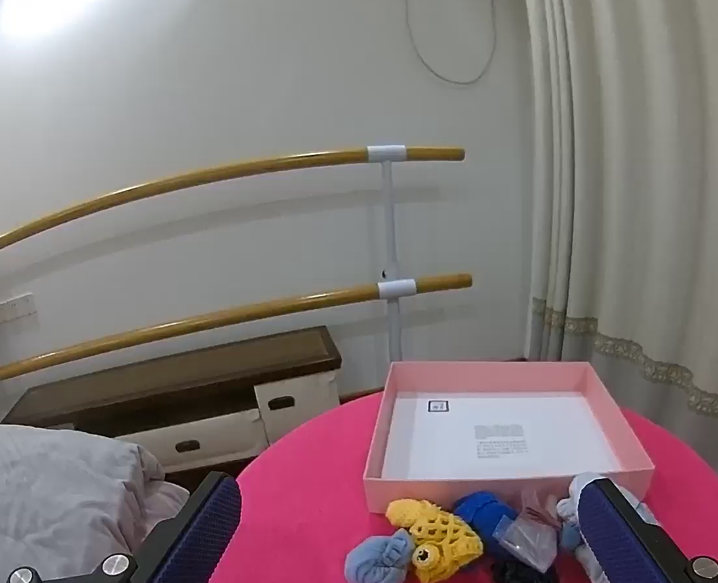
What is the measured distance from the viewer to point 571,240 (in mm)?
1390

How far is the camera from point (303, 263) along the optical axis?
1.592 meters

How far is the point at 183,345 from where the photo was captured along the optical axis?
1591mm

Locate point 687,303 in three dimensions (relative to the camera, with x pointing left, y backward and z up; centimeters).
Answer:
(-102.2, -99.9, 0.6)

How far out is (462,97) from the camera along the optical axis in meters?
1.523

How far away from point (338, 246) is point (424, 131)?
575 millimetres

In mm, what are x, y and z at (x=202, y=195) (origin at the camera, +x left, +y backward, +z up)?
(580, -1431, 368)

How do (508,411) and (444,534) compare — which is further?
(508,411)

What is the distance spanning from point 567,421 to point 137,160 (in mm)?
1558

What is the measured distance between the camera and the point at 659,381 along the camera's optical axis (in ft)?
3.610

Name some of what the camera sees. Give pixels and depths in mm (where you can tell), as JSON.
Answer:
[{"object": "dark scrunchie", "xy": [521, 582], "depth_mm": 241}, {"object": "ballet barre", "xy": [213, 320], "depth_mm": 1314}, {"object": "yellow crochet fish", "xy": [439, 540], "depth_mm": 282}, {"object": "empty pink box", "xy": [511, 481], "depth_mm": 311}, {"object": "light blue sock ball", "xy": [377, 569], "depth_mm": 265}, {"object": "small clear pouch", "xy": [527, 537]}]

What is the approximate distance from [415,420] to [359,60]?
54.90 inches

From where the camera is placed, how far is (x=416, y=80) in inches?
57.96

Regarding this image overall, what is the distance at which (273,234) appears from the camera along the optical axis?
1.536m

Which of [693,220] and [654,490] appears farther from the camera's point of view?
[693,220]

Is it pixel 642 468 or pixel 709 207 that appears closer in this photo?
pixel 642 468

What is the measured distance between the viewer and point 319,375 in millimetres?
1474
